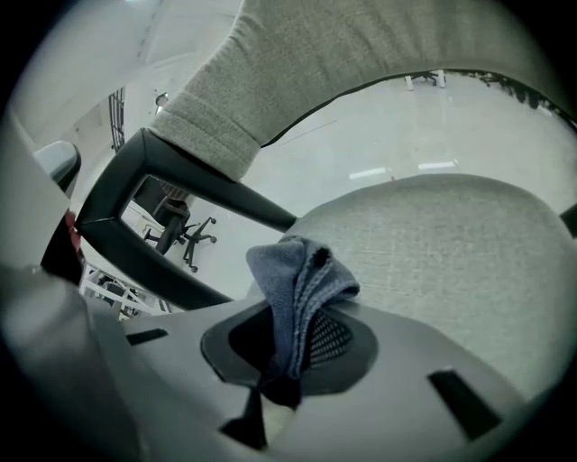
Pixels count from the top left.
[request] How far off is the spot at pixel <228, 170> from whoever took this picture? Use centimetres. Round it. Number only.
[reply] 13
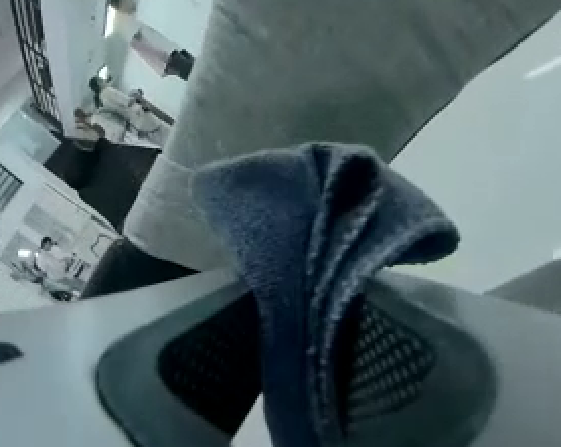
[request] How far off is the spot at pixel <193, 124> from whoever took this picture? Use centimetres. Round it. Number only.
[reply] 16
